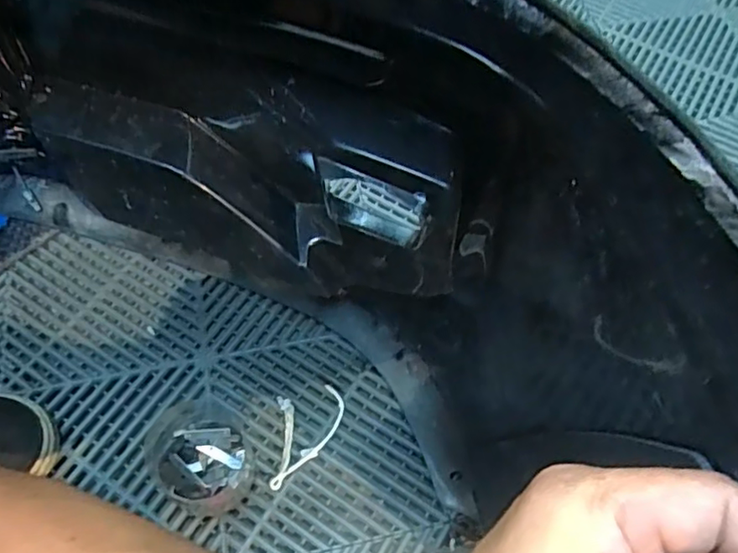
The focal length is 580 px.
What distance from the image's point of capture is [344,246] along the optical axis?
497 mm

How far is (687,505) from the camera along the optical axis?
16.1 cm

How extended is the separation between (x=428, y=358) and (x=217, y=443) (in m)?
0.214

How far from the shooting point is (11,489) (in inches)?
9.88

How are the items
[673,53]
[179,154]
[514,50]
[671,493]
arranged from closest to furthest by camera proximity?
[671,493] < [514,50] < [179,154] < [673,53]

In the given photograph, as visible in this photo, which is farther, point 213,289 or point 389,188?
point 213,289

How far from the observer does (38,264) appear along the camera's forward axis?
2.065ft

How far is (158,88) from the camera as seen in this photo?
1.519 feet

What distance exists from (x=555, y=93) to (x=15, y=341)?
0.588 metres

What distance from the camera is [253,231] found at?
1.554 feet

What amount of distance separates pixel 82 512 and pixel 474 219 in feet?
0.858

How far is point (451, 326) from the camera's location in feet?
1.851

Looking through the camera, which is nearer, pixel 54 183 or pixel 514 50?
pixel 514 50

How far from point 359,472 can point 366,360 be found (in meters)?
0.111

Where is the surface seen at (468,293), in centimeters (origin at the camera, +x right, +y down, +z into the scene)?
(7.9, 1.4, 46.7)

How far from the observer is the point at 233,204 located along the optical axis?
0.459 metres

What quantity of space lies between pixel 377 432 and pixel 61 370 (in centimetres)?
32.1

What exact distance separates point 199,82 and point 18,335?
1.141ft

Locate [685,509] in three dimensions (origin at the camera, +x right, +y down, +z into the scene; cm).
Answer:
(8.6, 6.4, 16.0)

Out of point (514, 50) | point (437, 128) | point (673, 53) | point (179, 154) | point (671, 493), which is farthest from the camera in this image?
point (673, 53)

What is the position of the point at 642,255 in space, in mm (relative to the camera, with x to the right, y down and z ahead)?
(99, -7, 213)

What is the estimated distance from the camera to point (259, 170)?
0.474m

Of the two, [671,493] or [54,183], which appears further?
[54,183]
